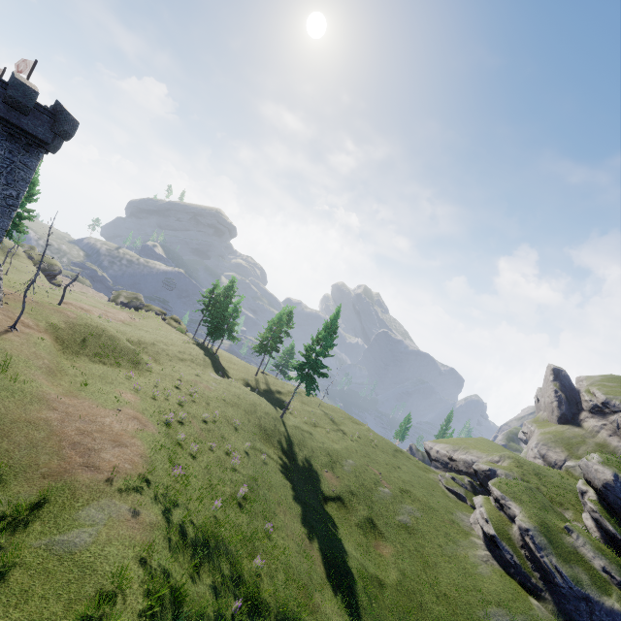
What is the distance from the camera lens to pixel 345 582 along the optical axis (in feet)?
66.1

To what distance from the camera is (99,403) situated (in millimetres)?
19312

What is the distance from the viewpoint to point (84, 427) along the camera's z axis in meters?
16.3

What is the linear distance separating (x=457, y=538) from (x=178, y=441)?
28.8 meters

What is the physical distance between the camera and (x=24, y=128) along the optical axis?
2192 cm

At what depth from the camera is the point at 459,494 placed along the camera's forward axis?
4025 cm

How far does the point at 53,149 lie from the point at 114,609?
1146 inches

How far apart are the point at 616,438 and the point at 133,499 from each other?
69.6m

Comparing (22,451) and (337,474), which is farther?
(337,474)

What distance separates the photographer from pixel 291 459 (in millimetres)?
31172

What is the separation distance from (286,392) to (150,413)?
32.8 meters

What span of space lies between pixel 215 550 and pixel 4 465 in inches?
376

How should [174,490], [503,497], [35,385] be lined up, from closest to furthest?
[174,490] < [35,385] < [503,497]

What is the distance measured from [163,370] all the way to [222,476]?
15.4m

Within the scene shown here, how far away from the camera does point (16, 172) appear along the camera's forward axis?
2273cm

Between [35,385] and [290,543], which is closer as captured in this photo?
[35,385]

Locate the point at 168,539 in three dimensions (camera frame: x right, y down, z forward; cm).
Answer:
(-578, 933, 1262)

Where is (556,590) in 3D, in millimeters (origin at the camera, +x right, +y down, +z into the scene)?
(20263, 23060, 25578)

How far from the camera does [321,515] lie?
24.9 m

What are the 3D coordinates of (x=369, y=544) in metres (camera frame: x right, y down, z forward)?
(4.99, 19.90, 26.38)

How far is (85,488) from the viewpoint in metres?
12.7

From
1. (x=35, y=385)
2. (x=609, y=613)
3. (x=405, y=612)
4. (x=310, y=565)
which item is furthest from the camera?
(x=609, y=613)

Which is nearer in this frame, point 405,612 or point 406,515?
point 405,612
